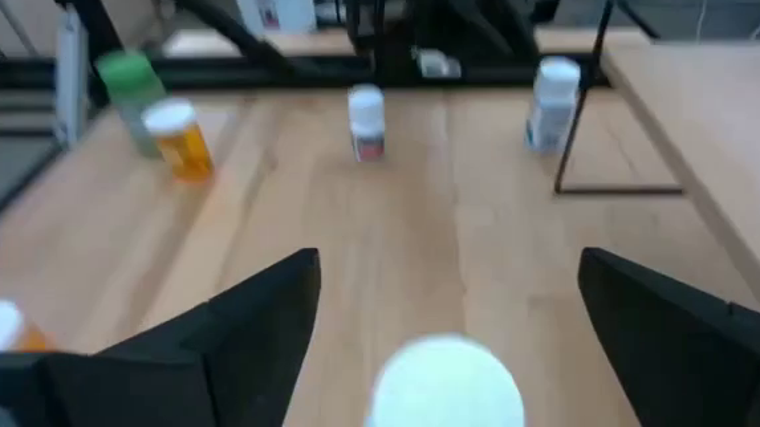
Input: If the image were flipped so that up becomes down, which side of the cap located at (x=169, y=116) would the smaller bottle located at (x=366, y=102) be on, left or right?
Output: right
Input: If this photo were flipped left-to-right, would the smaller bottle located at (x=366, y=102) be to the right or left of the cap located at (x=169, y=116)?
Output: left
